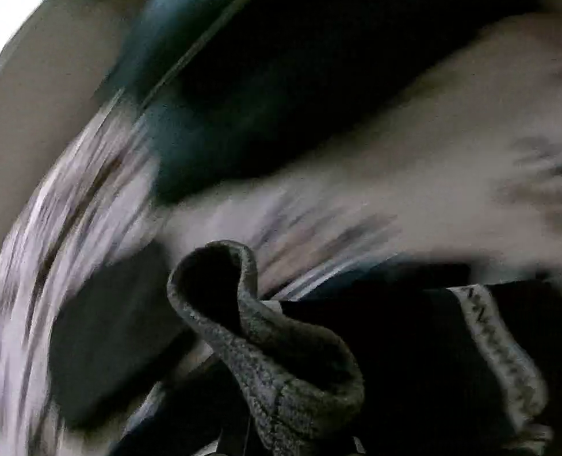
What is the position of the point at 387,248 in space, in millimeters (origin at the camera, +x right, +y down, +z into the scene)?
(112, 19, 363)

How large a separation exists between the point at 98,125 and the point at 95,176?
25.0 cm

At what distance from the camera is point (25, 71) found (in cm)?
103.5

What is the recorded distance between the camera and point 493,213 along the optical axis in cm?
32.2

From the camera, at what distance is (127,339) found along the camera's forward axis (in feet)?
1.53

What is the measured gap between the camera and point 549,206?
0.29 m

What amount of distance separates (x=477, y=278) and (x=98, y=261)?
645 mm

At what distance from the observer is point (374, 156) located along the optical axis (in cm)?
42.9

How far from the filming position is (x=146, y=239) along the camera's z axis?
22.86 inches

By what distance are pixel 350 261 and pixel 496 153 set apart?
0.22m

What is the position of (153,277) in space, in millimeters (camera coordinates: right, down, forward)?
(-191, 69, 505)

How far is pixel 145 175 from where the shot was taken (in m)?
0.69

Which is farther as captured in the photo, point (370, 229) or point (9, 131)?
point (9, 131)

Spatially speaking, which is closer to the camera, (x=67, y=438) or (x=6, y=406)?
(x=67, y=438)

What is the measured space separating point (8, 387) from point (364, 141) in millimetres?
1011

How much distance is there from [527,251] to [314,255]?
23.6 cm

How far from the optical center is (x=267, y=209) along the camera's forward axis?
1.576 feet

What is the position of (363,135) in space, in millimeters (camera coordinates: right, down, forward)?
(106, -124, 447)

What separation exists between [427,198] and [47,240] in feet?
3.08

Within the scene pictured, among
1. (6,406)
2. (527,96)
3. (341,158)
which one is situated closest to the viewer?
(527,96)

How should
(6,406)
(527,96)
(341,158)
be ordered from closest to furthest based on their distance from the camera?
(527,96) → (341,158) → (6,406)

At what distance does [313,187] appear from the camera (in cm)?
45.5

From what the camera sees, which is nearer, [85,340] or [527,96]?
[527,96]
